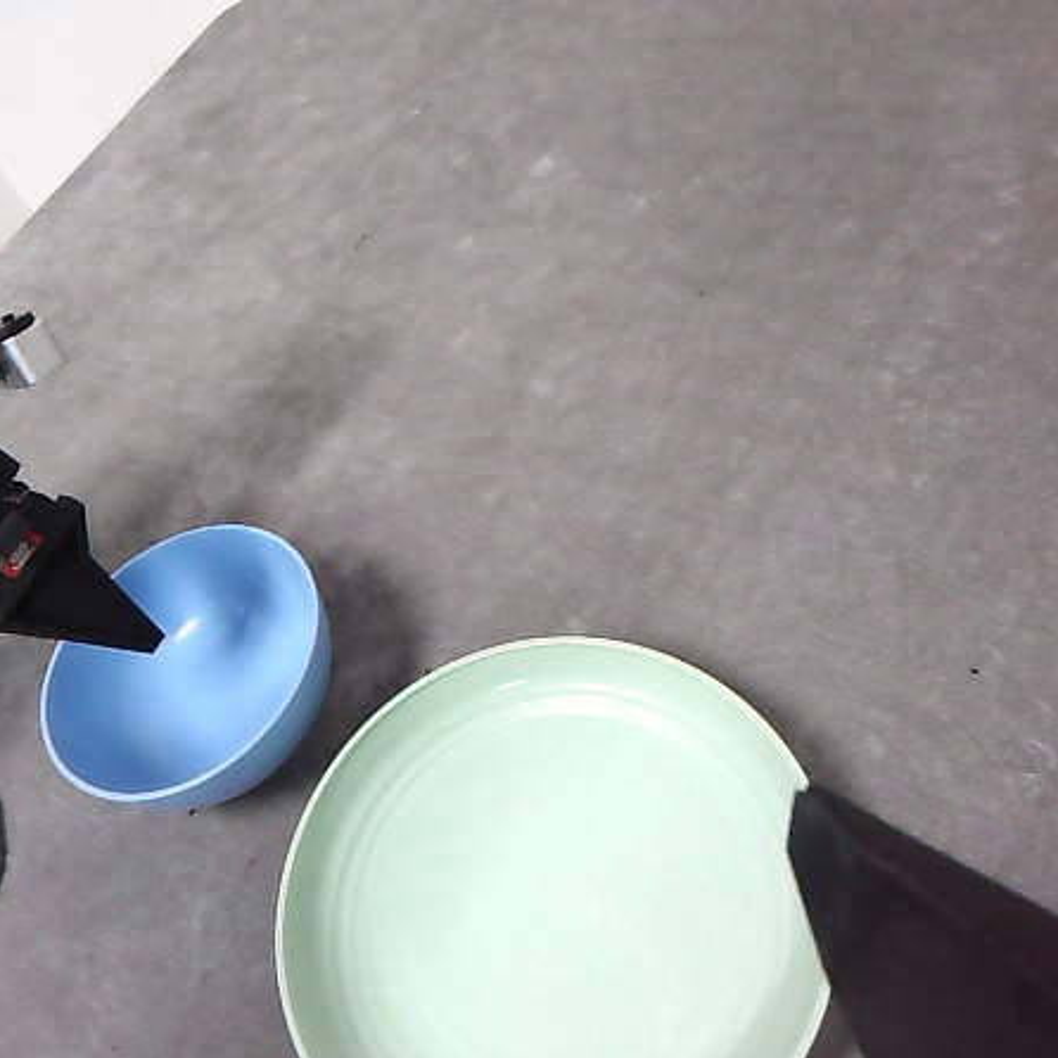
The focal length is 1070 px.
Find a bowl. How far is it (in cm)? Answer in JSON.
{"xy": [200, 677], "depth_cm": 50.1}
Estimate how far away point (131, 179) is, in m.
0.838
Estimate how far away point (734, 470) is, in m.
0.471
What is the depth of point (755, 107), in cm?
60.3
